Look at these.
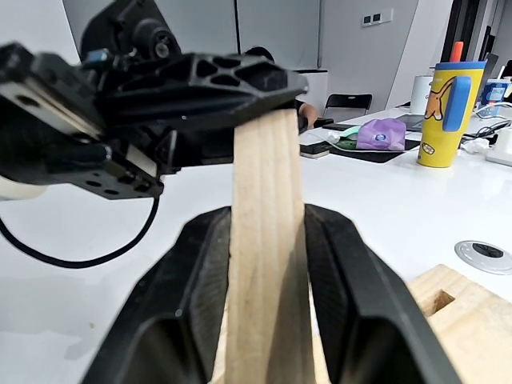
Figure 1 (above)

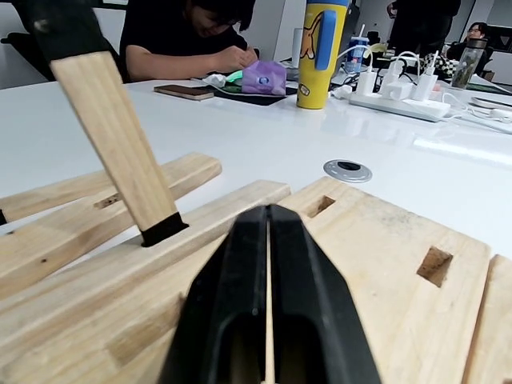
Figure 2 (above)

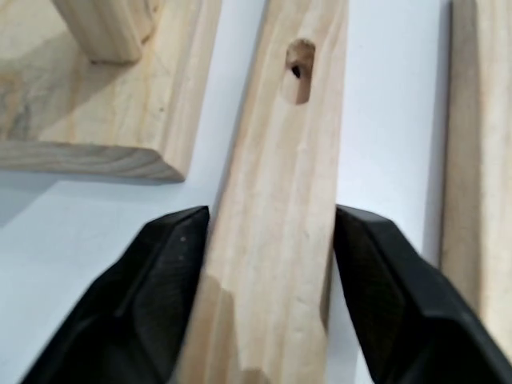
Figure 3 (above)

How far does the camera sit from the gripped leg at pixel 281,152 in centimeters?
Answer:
About 8.6 cm.
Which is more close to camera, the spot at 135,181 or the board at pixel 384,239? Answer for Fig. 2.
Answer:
The spot at 135,181.
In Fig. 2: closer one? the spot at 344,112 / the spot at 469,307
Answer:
The spot at 469,307, it seems.
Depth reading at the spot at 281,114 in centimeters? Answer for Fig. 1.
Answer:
Looks like 10.7 cm.
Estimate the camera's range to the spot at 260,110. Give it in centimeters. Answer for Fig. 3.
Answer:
Roughly 9.0 cm.
